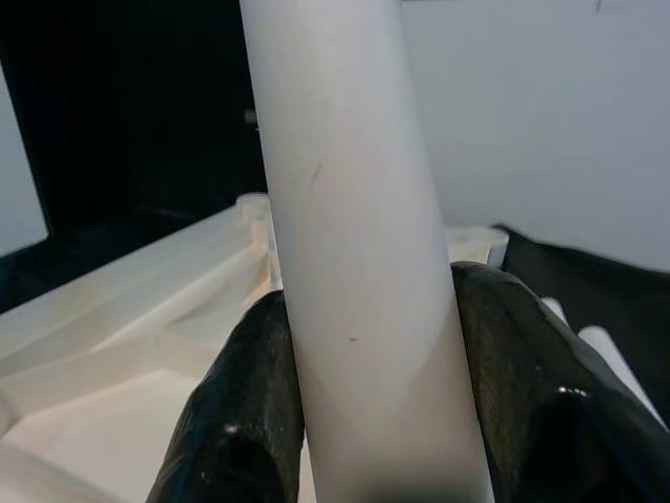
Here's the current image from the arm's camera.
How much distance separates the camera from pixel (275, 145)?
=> 78 millimetres.
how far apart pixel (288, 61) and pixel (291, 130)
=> It's about 12 millimetres.
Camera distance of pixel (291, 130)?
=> Pixel (291, 130) sits about 76 millimetres away.
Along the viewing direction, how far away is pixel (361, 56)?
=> About 74 millimetres.
